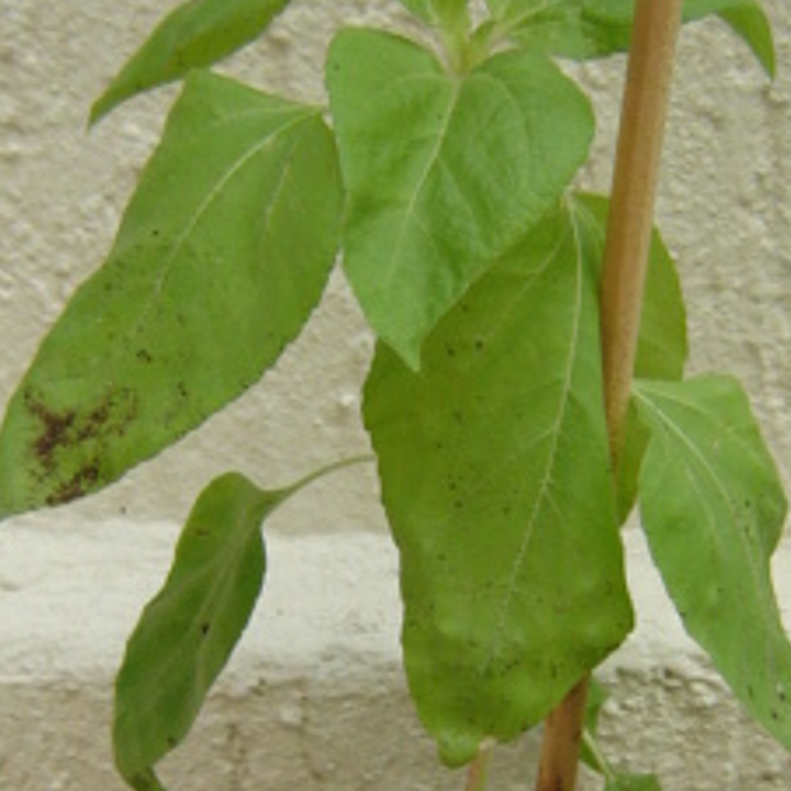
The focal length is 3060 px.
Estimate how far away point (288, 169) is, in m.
0.712
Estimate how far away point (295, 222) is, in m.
0.707
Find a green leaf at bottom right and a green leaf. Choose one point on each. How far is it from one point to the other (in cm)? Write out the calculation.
Green leaf at bottom right: pixel (726, 554), depth: about 72.4 cm
Green leaf: pixel (502, 495), depth: about 70.7 cm
Difference across the image: about 5.5 cm
Depth difference = 72.4 - 70.7 = 1.7 cm
Straight-line distance = sqrt(difference across the image^2 + depth difference^2) = sqrt(5.5^2 + 1.7^2) = 5.8 cm
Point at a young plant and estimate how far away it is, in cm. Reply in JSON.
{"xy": [463, 484], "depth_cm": 70.9}
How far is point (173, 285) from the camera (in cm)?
70.3
